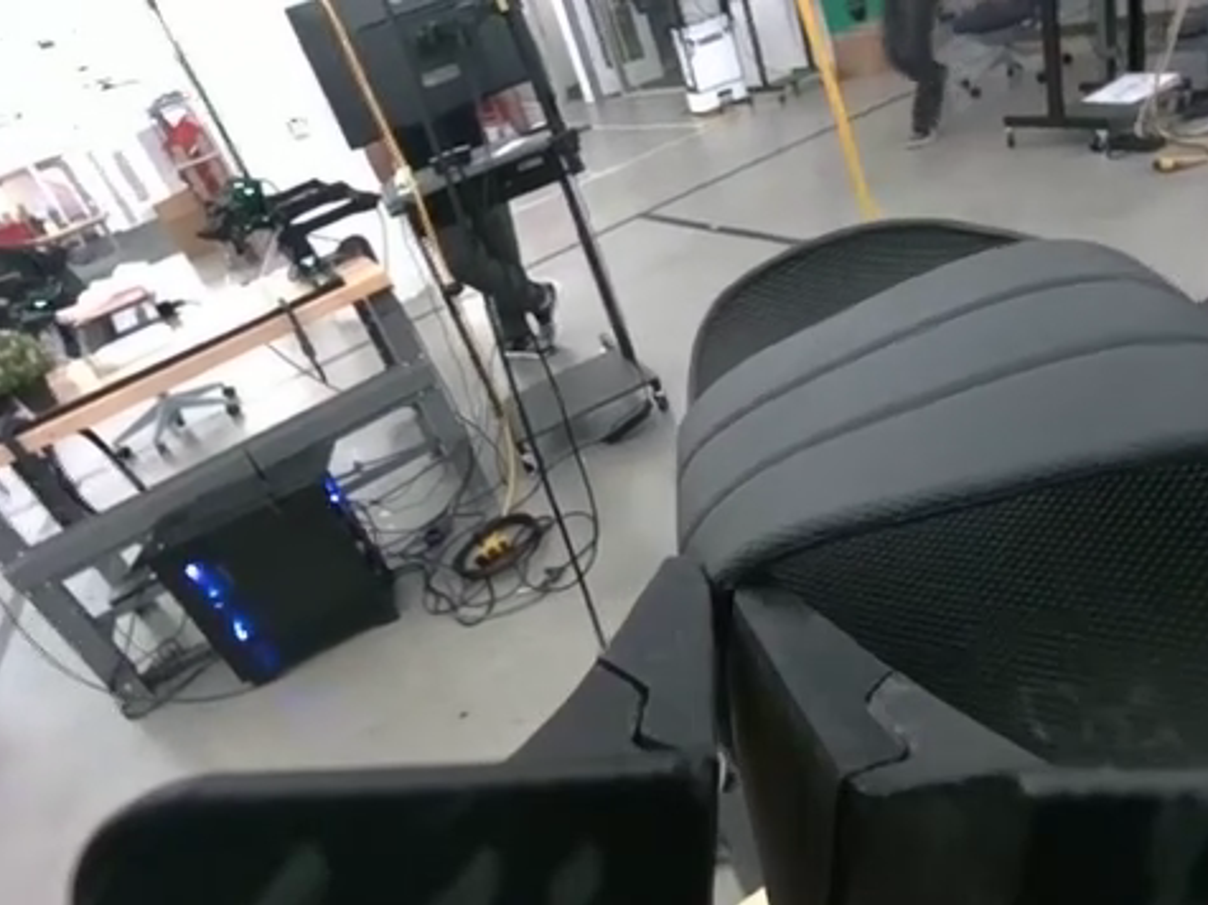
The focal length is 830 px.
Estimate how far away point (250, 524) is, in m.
2.120
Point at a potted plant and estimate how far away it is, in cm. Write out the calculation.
Position in the image: (8, 359)
Endpoints: (10, 331), (10, 400)
Size in pixels = 400 - 331 = 69 px
Actual size ≈ 17.1 cm
Distance = focal length · actual size / size in pixels = 830 · 17.1 / 69 = 205.7 cm
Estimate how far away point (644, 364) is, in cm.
297.0
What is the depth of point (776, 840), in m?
0.080
